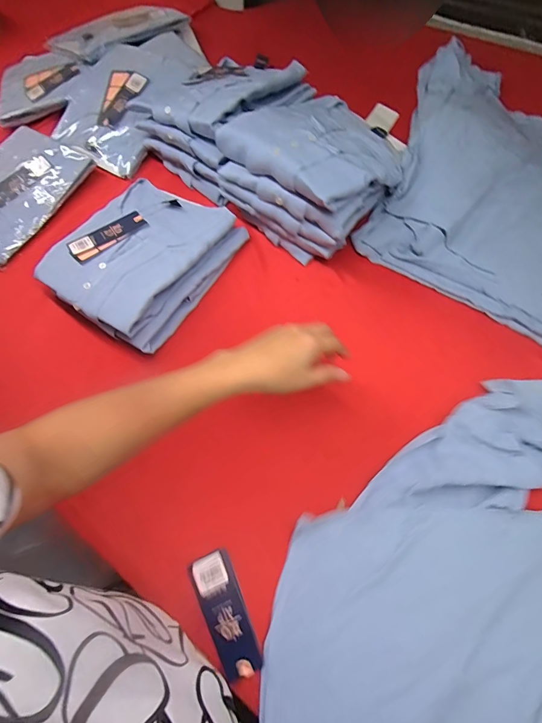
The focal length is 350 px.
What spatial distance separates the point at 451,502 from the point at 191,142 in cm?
63.5

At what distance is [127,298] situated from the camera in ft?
1.59

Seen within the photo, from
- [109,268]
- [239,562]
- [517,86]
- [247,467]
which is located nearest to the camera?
[239,562]

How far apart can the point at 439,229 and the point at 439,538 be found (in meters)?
0.41

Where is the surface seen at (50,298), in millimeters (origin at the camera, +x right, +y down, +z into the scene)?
(-347, -99, 552)

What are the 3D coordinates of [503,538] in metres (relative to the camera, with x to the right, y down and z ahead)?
(0.250, 0.190, 0.378)

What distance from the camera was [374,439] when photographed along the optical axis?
1.532 ft

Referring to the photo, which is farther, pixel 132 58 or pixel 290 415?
pixel 132 58

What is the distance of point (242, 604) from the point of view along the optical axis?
38.6 cm

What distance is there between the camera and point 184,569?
0.41m

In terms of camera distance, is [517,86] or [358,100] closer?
[517,86]

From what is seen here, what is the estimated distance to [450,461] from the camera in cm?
40.5

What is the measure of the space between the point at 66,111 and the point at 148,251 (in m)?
0.48

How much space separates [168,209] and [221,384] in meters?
0.38

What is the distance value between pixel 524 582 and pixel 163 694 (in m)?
0.36

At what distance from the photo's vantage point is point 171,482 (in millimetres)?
441

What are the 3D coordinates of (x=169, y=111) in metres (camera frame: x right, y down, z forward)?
(-0.163, -0.400, 0.561)

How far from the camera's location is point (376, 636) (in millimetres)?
360

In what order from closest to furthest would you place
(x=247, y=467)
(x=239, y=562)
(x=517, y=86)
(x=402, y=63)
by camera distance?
(x=239, y=562), (x=247, y=467), (x=517, y=86), (x=402, y=63)

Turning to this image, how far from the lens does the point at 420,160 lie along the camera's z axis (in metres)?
0.56

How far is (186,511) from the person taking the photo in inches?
17.06

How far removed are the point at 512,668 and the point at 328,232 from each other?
52.6 centimetres
